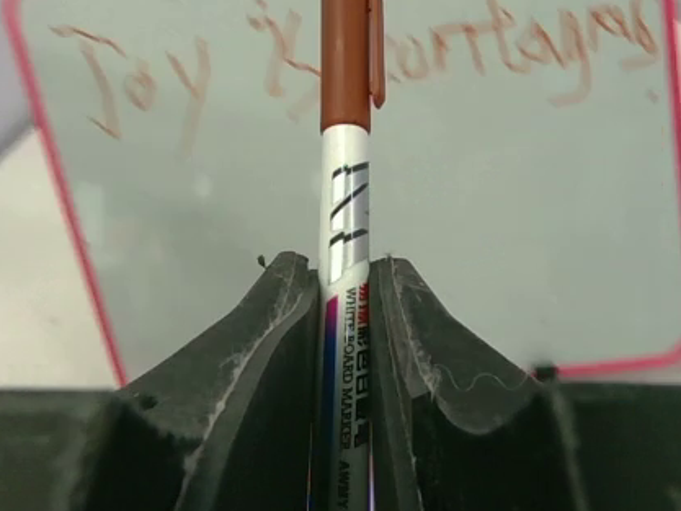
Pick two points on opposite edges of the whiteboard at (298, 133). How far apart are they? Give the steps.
Real span ≈ 35.1 cm
Endpoints: (51, 158), (678, 96)
Apparent span = sqrt((678 - 51)^2 + (158 - 96)^2) = 630 px
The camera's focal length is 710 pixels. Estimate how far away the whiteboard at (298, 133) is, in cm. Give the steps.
Distance = focal length * real span / apparent span = 710 * 35.1 / 630 = 39.6 cm
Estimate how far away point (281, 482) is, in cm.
7.7
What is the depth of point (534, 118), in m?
0.37
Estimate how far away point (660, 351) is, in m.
0.40
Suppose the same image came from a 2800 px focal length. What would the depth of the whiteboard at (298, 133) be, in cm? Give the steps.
Distance = focal length * real span / apparent span = 2800 * 35.1 / 630 = 156.0 cm
